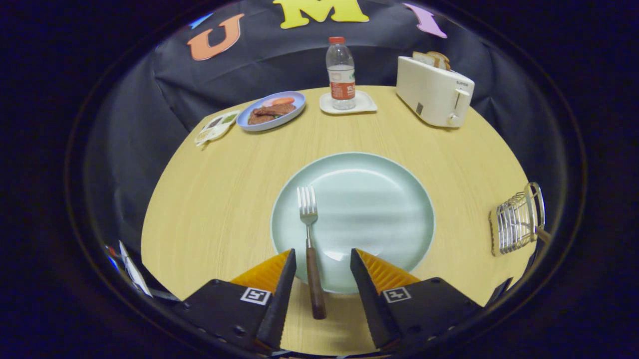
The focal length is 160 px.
For pixel (328, 99) versus the pale green plate at (379, 199), closer to the camera is the pale green plate at (379, 199).
The depth of the table at (224, 189) is 10.7 in.
Between pixel (350, 190) and pixel (283, 169), the one that comes first in depth is pixel (350, 190).
The estimated distance from the table at (224, 189) to the pale green plate at (379, 199) is 11.0 in.
distance from pixel (343, 295) to pixel (334, 294) is roughly 0.4 in
Between pixel (420, 184) and pixel (350, 190), the distance is 4.0 in.
